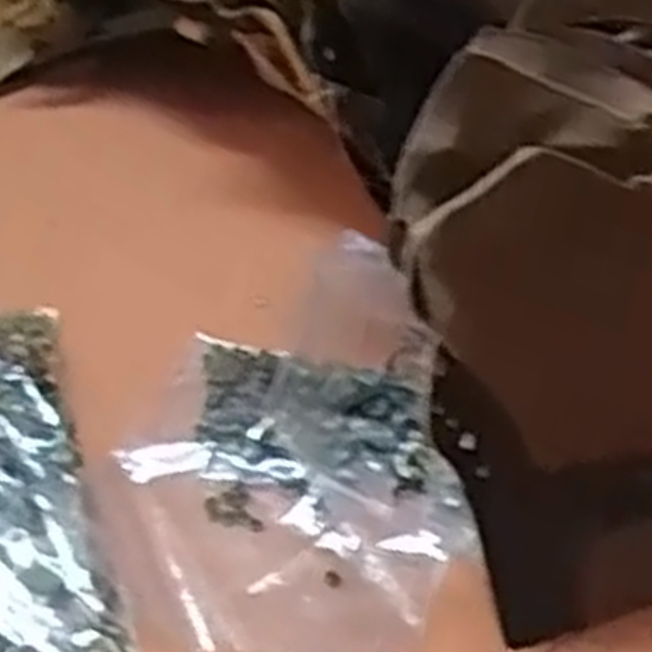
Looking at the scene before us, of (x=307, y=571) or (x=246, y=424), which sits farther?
(x=246, y=424)

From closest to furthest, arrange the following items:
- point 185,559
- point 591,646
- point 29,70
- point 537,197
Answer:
point 537,197
point 591,646
point 185,559
point 29,70

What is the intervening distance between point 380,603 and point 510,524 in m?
0.062

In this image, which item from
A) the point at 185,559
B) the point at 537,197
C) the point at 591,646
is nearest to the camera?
the point at 537,197

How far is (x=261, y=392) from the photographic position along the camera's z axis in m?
0.511

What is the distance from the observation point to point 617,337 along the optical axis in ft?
1.271

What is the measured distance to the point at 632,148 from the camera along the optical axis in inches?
15.58

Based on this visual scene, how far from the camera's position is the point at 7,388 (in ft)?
1.666

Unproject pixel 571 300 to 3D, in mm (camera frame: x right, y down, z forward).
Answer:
(74, -8, 380)

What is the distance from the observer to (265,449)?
1.610 ft

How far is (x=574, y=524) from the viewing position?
1.318 ft

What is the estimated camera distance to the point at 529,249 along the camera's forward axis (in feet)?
1.208

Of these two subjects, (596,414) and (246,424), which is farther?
(246,424)

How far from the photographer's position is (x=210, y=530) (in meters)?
0.468

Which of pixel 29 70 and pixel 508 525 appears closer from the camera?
pixel 508 525

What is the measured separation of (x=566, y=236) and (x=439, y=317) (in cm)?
5.5

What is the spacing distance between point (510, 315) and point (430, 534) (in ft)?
0.325

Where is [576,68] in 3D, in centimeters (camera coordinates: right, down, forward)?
(8.2, -8.5, 40.9)

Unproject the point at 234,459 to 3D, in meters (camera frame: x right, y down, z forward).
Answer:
(-0.036, 0.052, 0.489)

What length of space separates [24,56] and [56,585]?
46.7 cm

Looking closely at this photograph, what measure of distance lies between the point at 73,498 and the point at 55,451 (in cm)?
2.4

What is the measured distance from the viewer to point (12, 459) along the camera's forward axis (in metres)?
0.495

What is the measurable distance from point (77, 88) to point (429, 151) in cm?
53.2
